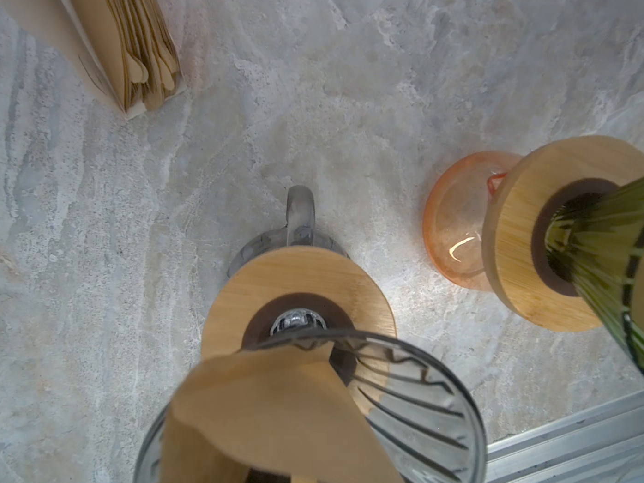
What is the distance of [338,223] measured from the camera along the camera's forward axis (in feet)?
0.853

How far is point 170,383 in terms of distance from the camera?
0.264m

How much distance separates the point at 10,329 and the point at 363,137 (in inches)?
12.75

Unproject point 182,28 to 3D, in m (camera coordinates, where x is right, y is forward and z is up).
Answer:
(-0.103, 0.224, 0.147)

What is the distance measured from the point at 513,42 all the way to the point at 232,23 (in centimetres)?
22.0

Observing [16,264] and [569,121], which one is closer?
[16,264]

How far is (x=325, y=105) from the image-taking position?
24.4 centimetres

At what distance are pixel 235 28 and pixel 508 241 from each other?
0.228 metres

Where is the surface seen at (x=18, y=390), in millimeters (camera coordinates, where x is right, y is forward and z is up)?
(-259, 249, -119)

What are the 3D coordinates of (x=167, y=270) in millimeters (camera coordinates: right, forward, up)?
(-128, 249, -23)

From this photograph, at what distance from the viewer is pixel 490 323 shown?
29.1 centimetres

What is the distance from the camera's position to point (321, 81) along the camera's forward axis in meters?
0.241

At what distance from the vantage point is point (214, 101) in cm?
23.4

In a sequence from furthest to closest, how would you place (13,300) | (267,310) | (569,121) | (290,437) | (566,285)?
1. (569,121)
2. (13,300)
3. (566,285)
4. (267,310)
5. (290,437)

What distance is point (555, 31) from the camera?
257mm

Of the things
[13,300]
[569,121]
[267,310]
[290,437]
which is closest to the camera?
[290,437]

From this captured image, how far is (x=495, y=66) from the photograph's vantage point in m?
0.256

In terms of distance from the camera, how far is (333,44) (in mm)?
238

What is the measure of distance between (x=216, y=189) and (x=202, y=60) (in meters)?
0.090

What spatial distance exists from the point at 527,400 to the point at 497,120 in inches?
9.72

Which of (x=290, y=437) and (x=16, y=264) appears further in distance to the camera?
(x=16, y=264)

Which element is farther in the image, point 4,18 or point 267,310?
point 4,18

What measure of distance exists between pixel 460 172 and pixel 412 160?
0.124 ft
